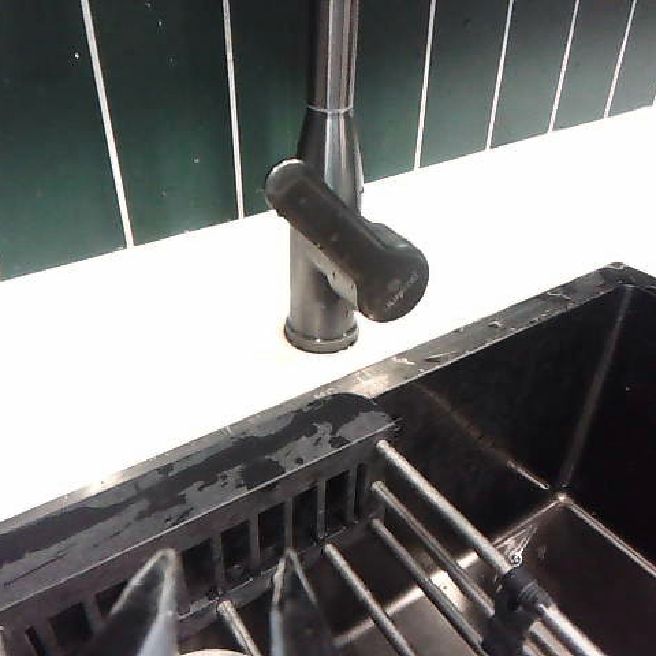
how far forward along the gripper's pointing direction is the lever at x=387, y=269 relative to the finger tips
20.6 centimetres

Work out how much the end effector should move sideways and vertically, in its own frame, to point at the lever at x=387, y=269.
right: 5.4 centimetres, then down: 3.8 centimetres

